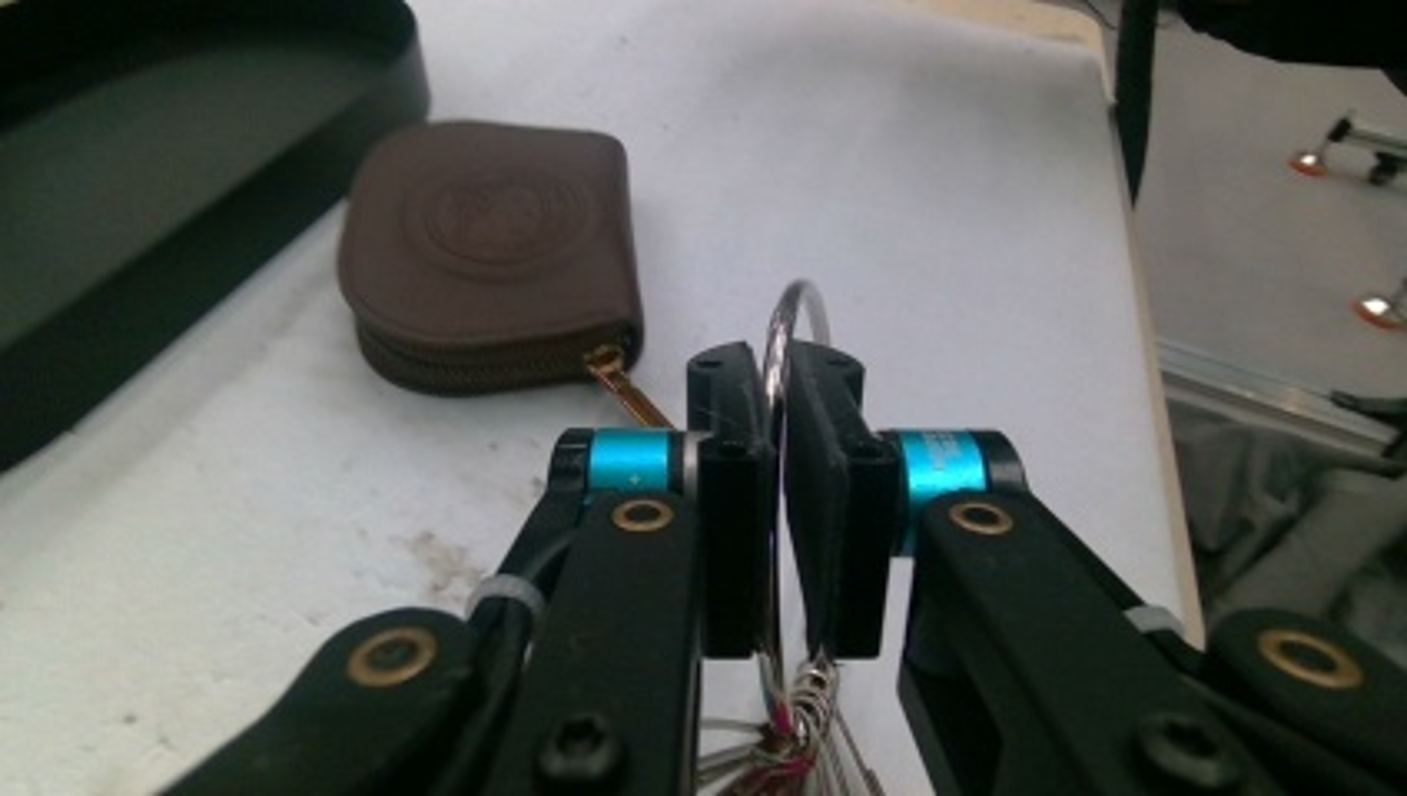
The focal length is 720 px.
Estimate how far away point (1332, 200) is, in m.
1.588
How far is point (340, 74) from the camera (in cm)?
31.7
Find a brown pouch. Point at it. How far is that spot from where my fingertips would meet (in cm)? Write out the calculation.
Where the fingertips would meet: pixel (765, 445), depth ≈ 11.4 cm
Brown pouch: pixel (486, 257), depth ≈ 20.4 cm
Forward = object depth − fingertip depth = 20.4 − 11.4 = 9.0 cm
Right of the fingertips ≈ -7.1 cm
Down from the fingertips ≈ -4.7 cm
Distance = √(forward² + right² + down²) = √(9.0² + (-7.1)² + (-4.7)²) = 12.4 cm
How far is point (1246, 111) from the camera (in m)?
1.843
